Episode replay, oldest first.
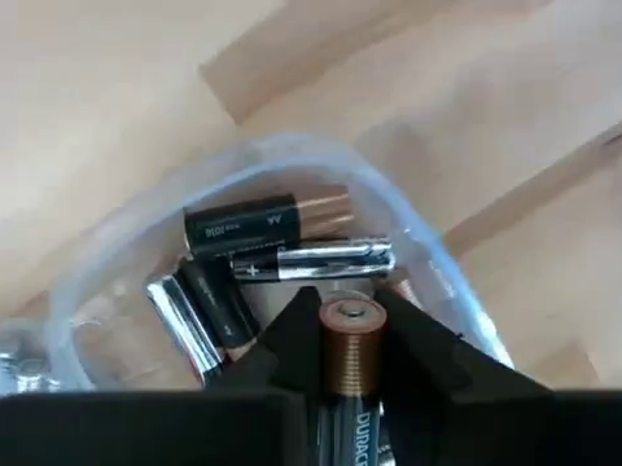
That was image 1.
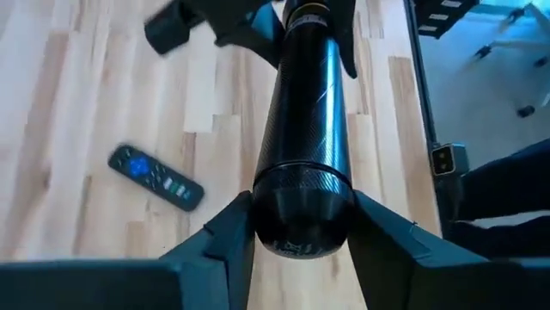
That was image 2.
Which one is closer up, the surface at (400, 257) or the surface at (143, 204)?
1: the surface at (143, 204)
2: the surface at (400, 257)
2

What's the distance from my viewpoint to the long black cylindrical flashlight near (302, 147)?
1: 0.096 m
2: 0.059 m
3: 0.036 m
1

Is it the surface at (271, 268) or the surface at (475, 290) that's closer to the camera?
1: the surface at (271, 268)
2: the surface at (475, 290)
2

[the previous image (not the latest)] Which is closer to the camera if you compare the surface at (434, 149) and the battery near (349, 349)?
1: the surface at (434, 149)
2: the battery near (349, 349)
2

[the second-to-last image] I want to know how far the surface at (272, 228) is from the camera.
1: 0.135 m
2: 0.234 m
1

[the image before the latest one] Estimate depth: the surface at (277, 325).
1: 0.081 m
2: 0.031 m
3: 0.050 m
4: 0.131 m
1

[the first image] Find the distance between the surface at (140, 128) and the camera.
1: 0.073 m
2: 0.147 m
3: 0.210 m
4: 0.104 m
2

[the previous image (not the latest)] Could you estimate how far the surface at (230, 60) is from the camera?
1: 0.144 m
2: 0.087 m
1

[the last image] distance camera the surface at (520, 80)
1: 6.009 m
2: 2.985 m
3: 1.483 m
3

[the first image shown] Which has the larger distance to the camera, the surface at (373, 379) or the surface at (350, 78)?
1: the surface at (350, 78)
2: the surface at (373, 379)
1

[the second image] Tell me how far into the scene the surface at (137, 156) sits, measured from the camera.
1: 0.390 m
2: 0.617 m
1

